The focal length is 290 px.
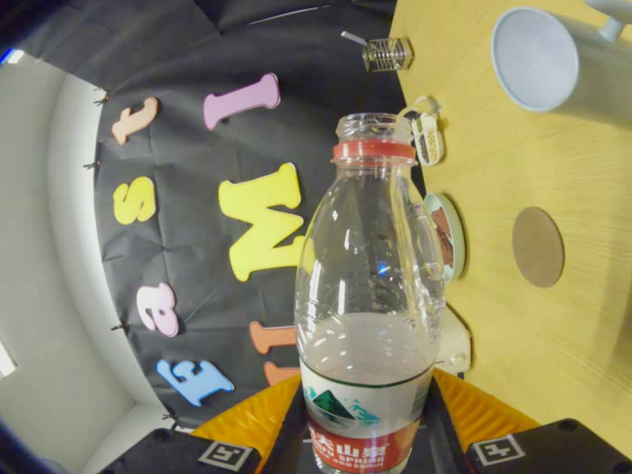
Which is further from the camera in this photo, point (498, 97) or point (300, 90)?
point (300, 90)

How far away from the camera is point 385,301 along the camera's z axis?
0.296ft

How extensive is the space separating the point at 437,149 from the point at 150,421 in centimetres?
196.7

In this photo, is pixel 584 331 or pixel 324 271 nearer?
pixel 324 271

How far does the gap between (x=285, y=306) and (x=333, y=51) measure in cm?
97.7

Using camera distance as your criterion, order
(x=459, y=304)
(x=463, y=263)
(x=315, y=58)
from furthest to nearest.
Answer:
(x=315, y=58), (x=459, y=304), (x=463, y=263)

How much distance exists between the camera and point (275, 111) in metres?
0.855

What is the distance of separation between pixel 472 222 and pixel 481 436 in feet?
1.616

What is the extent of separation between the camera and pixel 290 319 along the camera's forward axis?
89.0cm

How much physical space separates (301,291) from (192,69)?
1261 millimetres

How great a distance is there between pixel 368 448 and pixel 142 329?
1.387m

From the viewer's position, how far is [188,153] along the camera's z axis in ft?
3.164

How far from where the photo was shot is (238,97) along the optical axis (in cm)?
87.7

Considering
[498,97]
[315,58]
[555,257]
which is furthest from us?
[315,58]

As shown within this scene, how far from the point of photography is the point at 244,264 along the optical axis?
3.039ft

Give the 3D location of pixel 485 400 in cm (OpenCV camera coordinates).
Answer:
(6.6, 7.6, 8.6)

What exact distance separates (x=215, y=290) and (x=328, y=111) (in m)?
0.766

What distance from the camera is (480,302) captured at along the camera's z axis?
50.1cm

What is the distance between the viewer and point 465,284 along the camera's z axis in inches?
22.56

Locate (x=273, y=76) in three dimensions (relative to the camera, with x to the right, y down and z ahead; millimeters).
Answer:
(-163, -616, 841)

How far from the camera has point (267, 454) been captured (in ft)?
0.229

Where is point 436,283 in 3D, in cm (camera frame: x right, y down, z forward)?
(4.2, 1.9, 9.6)

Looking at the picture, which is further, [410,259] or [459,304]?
[459,304]
